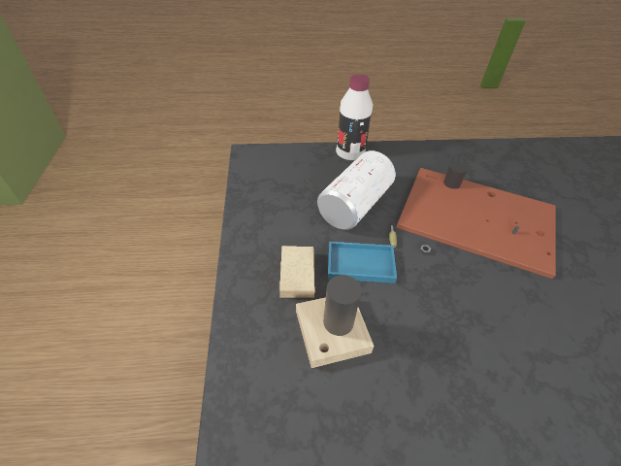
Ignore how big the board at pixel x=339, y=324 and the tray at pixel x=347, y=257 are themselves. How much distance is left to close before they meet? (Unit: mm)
30
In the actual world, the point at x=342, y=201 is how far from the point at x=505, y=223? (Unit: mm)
250
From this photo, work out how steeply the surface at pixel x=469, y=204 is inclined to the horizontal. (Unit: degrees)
0
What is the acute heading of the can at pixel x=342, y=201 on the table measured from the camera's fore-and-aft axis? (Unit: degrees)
34
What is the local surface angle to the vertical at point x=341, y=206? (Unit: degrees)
1
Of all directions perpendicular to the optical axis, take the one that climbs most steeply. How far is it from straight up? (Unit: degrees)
48
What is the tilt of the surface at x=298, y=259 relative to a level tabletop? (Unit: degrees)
0
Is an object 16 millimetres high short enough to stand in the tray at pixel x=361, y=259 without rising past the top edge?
no
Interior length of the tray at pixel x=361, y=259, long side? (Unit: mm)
81
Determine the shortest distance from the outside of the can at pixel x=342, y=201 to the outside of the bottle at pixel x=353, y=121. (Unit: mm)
49
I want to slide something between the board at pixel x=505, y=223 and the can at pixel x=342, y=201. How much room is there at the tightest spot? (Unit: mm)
32
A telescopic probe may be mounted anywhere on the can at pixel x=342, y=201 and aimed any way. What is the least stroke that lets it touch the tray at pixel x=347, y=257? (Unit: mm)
23
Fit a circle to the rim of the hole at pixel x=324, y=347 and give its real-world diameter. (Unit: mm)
11
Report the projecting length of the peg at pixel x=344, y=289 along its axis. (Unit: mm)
65
